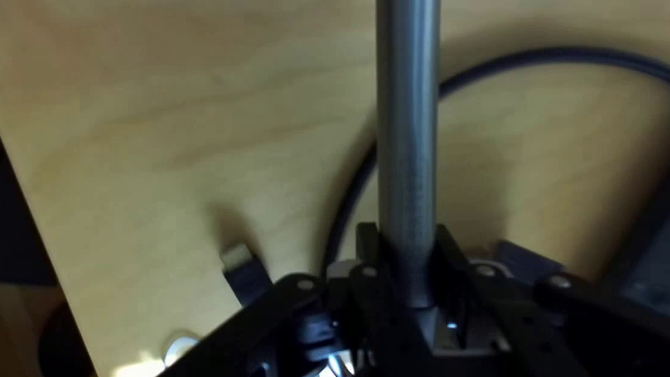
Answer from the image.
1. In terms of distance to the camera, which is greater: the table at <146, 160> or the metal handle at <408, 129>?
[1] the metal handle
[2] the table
[2] the table
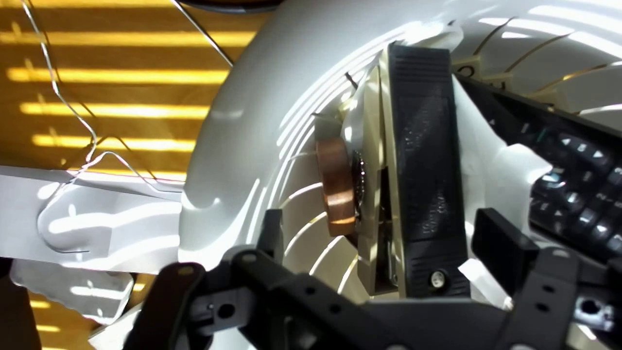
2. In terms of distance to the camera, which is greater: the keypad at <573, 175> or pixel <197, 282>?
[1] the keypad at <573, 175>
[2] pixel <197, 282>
[1] the keypad at <573, 175>
